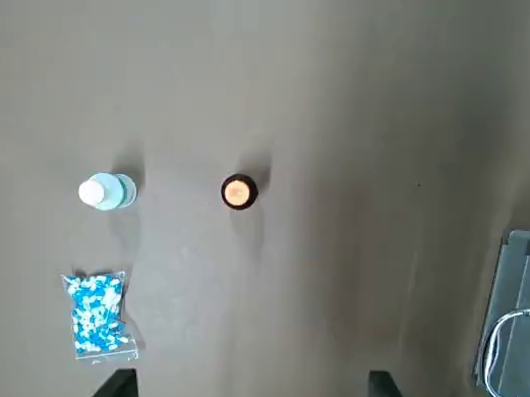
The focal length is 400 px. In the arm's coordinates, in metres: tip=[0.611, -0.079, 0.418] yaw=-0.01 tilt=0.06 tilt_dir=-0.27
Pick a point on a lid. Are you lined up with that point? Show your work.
Lid: at (90, 191)
Where the gripper would land: (260, 243)
Offset right in the picture: about -0.195 m
Offset up in the picture: about 0.075 m
Picture right, in the arm's axes = (cos(yaw), sin(yaw)) = (cos(-0.01), sin(-0.01)) = (1.000, -0.010)
Picture up, in the arm's axes = (-sin(yaw), cos(yaw)) = (0.010, 1.000)
Move = offset right * picture right + offset up * picture up = -0.195 * (1.000, -0.010) + 0.075 * (0.010, 1.000) = (-0.194, 0.077) m
New position = tip + move = (0.611, -0.079) + (-0.194, 0.077) = (0.417, -0.002) m
Distance to move = sqrt((-0.194)^2 + 0.077^2) = 0.209 m
Lined up (within 0.02 m)? 0.209 >= 0.02, so no
